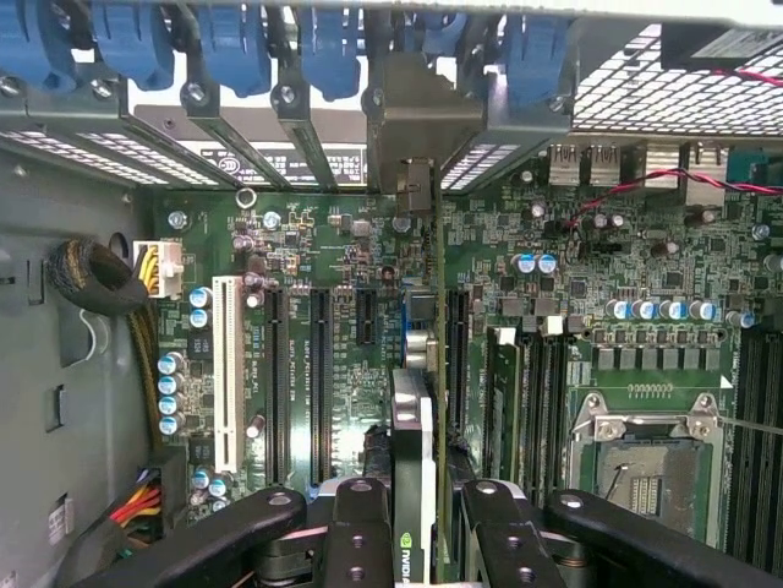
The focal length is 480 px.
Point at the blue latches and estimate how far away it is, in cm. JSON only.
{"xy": [233, 49], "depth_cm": 9.3}
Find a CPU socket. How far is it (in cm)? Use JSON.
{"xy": [641, 461], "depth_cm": 23.0}
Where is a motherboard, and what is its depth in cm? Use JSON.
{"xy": [344, 245], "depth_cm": 21.9}
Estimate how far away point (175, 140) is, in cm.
13.4
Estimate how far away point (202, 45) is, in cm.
9.3
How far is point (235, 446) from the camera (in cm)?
21.0
